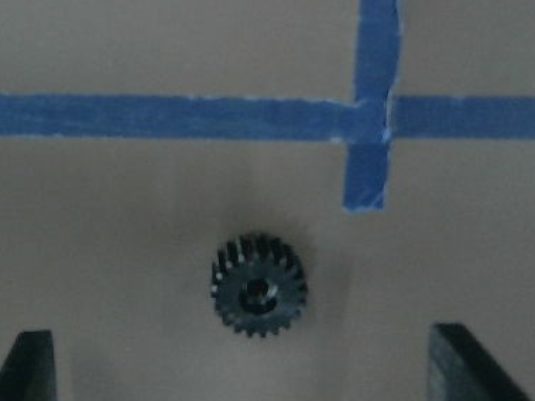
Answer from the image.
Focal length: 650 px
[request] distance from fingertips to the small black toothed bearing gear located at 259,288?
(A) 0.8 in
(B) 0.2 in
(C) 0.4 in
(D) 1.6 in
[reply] A
